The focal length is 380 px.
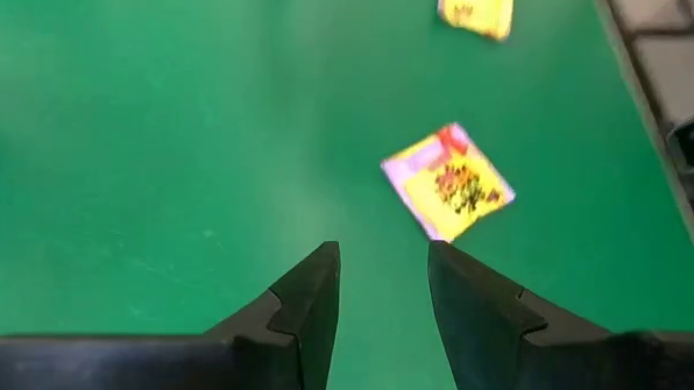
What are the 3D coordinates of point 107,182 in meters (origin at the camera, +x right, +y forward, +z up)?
(-0.173, 0.274, 0.009)

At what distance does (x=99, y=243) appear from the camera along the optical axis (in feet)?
0.849

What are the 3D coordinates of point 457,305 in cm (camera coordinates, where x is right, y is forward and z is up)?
(2.5, 8.3, -2.5)

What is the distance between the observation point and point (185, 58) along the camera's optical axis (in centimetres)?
31.6

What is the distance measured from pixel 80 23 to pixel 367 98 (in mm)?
247

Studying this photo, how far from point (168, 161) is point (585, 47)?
1.353 feet

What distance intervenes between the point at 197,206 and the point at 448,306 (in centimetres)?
23.0

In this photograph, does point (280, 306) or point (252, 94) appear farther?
point (252, 94)

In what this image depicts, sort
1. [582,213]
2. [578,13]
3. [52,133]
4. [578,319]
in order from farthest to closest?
[578,13] > [582,213] > [52,133] > [578,319]

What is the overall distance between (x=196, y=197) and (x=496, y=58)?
0.299 meters

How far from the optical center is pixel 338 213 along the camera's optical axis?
28.7cm

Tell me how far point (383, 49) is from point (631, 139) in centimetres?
24.9

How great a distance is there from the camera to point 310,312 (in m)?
0.065

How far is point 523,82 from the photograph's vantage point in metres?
0.354

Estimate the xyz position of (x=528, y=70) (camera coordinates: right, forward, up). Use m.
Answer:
(0.176, 0.359, 0.121)

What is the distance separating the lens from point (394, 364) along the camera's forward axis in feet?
0.840

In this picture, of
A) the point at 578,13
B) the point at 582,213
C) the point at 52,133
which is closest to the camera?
the point at 52,133

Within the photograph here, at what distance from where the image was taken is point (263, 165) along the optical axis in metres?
0.293

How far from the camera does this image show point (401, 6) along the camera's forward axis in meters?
0.366

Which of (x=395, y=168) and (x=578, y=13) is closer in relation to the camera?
(x=395, y=168)

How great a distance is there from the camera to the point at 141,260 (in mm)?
259

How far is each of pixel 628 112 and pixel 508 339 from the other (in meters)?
0.400

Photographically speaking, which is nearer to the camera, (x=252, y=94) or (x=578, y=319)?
(x=578, y=319)
